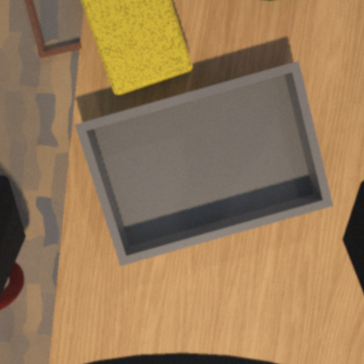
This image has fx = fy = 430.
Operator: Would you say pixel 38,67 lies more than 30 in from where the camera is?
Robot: no
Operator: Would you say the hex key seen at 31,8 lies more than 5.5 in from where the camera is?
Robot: yes
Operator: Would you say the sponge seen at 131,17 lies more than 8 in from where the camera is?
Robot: yes
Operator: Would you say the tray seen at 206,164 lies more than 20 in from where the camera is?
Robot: no
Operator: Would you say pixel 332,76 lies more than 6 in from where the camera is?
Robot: yes
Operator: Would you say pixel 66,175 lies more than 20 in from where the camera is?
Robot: no
